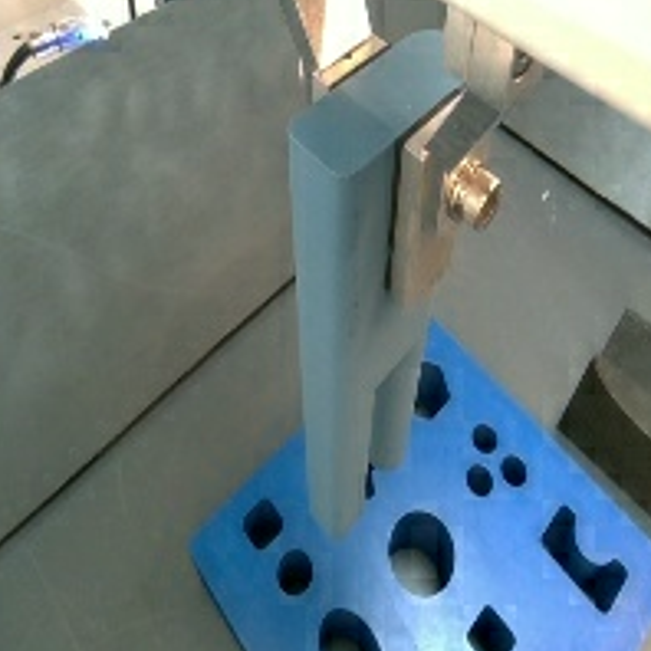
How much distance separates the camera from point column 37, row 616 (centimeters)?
35.9
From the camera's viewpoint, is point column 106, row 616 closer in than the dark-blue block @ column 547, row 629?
No.
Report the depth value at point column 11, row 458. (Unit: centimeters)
38.0
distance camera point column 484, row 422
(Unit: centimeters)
37.3
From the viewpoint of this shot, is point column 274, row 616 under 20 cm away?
No.
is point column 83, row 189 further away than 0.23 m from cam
Yes.
